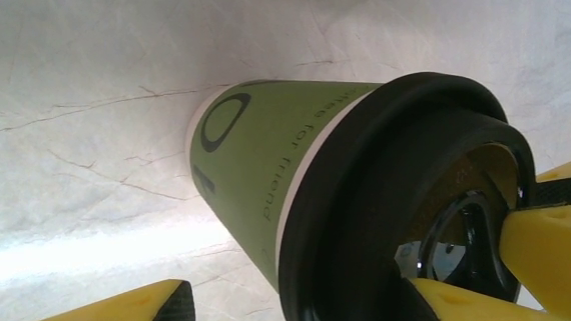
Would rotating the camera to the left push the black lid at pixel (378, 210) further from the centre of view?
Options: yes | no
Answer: yes
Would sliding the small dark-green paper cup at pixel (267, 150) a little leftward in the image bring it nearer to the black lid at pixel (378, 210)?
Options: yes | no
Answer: no
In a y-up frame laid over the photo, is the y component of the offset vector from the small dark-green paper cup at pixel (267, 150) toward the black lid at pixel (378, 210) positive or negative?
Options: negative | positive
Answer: negative
